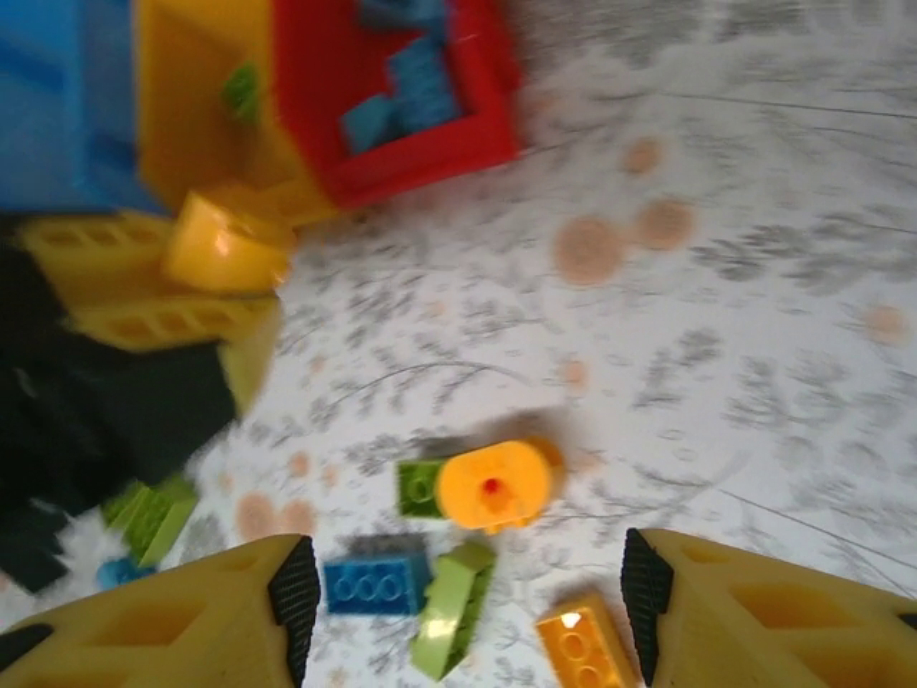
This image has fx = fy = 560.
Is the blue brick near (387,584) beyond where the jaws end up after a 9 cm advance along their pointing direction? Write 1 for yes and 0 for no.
1
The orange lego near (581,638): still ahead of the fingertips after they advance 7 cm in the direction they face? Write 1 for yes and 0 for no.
1
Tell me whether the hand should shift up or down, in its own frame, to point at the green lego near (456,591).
Down
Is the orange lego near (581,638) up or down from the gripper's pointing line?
Down
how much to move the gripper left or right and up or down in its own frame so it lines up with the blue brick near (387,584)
4.3 cm left; 18.8 cm down
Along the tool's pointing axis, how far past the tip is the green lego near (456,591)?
13.7 cm
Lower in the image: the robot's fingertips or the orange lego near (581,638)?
The orange lego near (581,638)
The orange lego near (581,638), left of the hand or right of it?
Right
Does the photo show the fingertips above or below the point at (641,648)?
Above
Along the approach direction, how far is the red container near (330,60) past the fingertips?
31.3 cm
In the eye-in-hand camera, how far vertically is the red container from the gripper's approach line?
8.5 cm up
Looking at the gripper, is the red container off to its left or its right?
Left
